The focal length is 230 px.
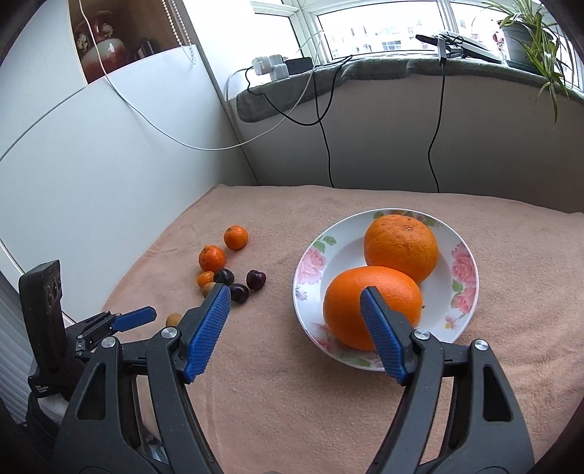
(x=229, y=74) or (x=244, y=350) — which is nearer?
(x=244, y=350)

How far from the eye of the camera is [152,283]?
0.335 m

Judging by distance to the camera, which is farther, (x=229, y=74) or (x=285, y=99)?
(x=229, y=74)

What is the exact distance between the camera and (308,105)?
0.422 meters

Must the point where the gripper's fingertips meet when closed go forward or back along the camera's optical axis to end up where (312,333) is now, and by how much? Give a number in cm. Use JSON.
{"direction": "forward", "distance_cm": 4.2}

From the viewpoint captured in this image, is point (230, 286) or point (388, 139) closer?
point (230, 286)

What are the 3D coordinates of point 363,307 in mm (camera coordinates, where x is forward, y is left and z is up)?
(111, -37, -41)

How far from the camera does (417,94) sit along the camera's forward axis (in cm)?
30.0

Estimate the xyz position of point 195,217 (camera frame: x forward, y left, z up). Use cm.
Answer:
(46.2, 21.7, 2.8)

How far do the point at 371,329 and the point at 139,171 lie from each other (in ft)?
1.591

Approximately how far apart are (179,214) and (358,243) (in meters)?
0.415

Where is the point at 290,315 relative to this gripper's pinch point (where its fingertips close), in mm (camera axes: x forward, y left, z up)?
(94, 4, -53)

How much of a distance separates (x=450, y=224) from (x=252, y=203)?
0.337 metres

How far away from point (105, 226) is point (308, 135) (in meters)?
0.474

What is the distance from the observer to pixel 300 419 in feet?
0.447

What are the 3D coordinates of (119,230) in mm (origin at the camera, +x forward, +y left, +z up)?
(355, 351, 0)

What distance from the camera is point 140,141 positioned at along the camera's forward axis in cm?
36.3

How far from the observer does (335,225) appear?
0.258m

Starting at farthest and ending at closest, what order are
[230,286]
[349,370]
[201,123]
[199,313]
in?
1. [201,123]
2. [230,286]
3. [349,370]
4. [199,313]

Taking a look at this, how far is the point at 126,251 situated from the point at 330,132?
0.498 metres

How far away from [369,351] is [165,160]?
0.507 metres

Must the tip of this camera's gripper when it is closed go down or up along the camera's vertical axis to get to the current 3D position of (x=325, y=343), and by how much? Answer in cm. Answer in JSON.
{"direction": "down", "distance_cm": 5.4}

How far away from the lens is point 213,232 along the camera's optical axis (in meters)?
0.392

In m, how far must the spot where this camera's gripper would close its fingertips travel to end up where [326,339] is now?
0.069

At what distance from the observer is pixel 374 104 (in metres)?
0.354

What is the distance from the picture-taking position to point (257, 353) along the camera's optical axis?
197 millimetres

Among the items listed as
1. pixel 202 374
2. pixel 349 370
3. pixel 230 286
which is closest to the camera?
pixel 349 370
